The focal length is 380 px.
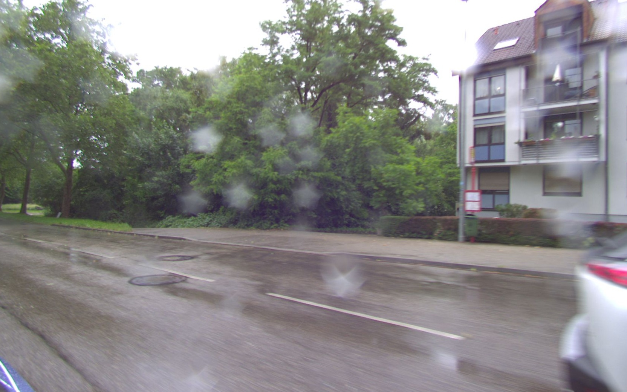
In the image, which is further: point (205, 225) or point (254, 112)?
point (205, 225)

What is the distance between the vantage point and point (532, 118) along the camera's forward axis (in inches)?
827

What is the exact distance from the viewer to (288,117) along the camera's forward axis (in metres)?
20.0

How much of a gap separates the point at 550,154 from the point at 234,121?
16205 millimetres

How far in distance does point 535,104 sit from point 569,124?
1.98m

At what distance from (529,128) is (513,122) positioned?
3.90 ft

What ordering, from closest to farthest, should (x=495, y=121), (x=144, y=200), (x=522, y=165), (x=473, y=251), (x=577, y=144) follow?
(x=473, y=251), (x=577, y=144), (x=522, y=165), (x=495, y=121), (x=144, y=200)

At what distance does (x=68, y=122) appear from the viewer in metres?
28.1

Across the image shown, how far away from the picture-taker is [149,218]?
2923cm

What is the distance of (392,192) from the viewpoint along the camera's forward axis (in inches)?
630

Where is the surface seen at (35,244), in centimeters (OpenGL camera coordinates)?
(-1005, -171, -1342)

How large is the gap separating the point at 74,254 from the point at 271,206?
10.2m

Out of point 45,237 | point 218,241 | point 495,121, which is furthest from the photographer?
point 495,121

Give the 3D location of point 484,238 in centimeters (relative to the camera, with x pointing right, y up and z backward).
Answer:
(604, -146, -1348)

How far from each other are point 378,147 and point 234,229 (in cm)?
907

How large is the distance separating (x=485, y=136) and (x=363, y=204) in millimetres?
8021

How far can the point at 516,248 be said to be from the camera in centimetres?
1210

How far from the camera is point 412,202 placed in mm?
15921

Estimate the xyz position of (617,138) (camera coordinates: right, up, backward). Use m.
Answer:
(14.79, 2.71, -18.60)

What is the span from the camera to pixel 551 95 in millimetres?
20531

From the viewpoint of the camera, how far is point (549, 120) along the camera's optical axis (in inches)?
811

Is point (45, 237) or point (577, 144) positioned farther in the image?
point (577, 144)

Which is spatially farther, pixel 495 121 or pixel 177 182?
pixel 177 182
